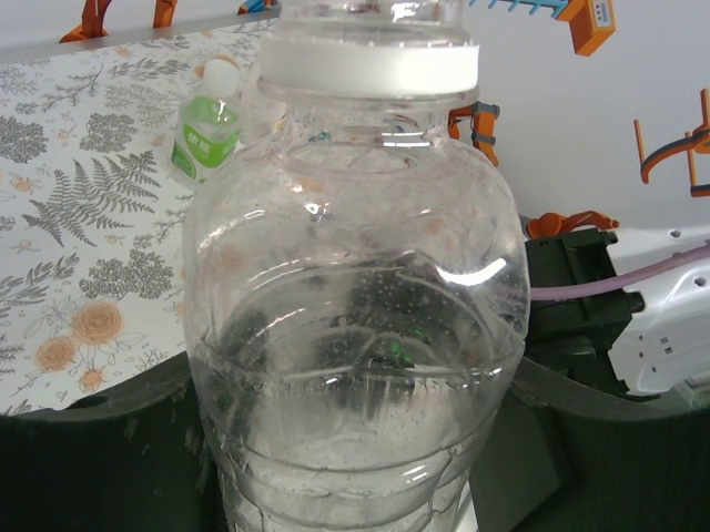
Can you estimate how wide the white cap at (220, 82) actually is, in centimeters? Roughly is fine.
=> around 3 cm
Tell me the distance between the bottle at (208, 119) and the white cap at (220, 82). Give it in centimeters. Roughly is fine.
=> around 4 cm
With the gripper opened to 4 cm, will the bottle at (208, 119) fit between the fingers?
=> nope
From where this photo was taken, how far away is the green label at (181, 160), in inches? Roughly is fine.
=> around 19 in
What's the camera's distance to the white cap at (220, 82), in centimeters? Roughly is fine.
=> around 41 cm
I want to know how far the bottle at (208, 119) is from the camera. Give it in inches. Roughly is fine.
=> around 17 in
